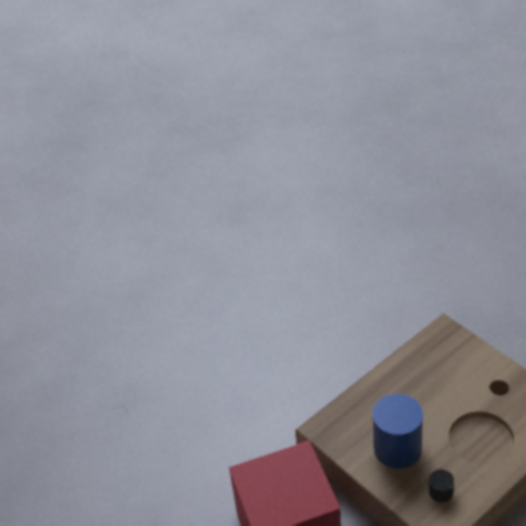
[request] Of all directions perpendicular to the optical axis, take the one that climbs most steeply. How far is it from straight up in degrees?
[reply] roughly 44 deg
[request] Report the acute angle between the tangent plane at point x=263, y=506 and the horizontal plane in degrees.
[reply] roughly 0 deg
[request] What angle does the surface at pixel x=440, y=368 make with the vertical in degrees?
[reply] roughly 90 deg
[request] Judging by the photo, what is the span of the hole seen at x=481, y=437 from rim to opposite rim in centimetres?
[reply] roughly 2 cm
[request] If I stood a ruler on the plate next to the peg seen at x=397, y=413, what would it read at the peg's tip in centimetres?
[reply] roughly 2 cm
